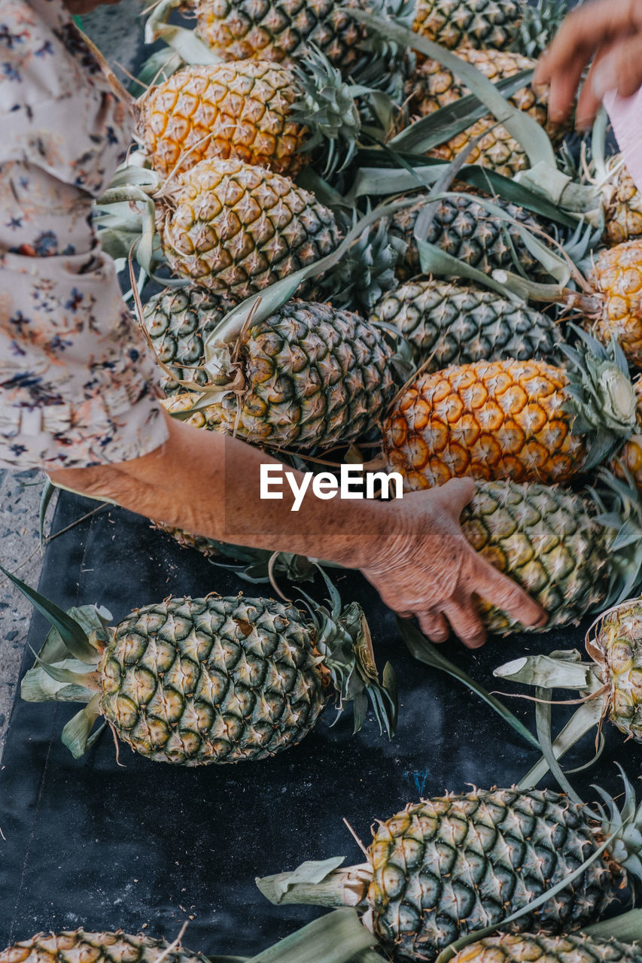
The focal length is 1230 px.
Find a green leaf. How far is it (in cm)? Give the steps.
Location: (474, 85)
Opposite edges: (342, 7), (555, 158)
Size in the image = sqrt((555 - 342)^2 + (158 - 7)^2) = 261 px
Real size ≈ 23.1 cm
Distance from the camera = focal length * real size / size in the image = 1230 * 23.1 / 261 = 108.9 cm
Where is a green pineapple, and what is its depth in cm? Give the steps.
Location: (209, 673)
Opposite edges: (24, 679), (391, 673)
Size in the image = sqrt((391 - 24)^2 + (679 - 673)^2) = 367 px
Real size ≈ 26.4 cm
Distance from the camera = focal length * real size / size in the image = 1230 * 26.4 / 367 = 88.5 cm
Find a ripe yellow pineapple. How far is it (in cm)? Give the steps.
Location: (511, 420)
Opposite edges: (384, 441), (634, 399)
Size in the image = sqrt((634 - 384)^2 + (441 - 399)^2) = 254 px
Real size ≈ 20.0 cm
Distance from the camera = focal length * real size / size in the image = 1230 * 20.0 / 254 = 96.9 cm
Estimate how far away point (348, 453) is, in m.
1.024
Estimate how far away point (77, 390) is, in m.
0.678
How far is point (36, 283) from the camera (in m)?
0.649
